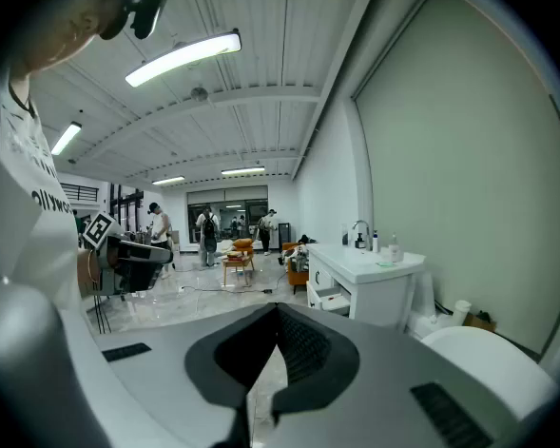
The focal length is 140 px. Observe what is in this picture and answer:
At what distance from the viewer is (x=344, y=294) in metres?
0.829

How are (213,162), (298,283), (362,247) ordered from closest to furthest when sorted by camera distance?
1. (362,247)
2. (298,283)
3. (213,162)

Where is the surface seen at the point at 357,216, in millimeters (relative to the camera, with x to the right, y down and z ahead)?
(766, -82, 1323)

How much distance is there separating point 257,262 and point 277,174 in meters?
2.682

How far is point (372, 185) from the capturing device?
4.258 ft

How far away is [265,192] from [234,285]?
9.744ft

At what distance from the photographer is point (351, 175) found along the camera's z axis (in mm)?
1400

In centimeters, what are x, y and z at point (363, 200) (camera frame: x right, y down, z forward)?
(83.0, -24.5, 131.8)

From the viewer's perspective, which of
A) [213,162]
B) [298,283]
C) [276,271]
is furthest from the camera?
[213,162]

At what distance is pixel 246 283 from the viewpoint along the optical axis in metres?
2.250

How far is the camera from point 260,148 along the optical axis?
3.215 metres

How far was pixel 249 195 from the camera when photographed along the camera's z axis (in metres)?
4.373

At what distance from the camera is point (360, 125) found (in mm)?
1321

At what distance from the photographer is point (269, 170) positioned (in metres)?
4.235

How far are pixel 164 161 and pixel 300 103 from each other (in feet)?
11.393

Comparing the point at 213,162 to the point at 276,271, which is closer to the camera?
the point at 276,271

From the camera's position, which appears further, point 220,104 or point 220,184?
point 220,184

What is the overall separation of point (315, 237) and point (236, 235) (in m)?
2.537

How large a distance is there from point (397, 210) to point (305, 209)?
2.595 meters

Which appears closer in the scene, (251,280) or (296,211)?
(251,280)

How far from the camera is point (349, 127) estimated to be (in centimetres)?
132.2

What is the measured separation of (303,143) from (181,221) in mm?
4344

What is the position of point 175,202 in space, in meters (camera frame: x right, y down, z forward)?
(-3.527, -0.780, 4.280)
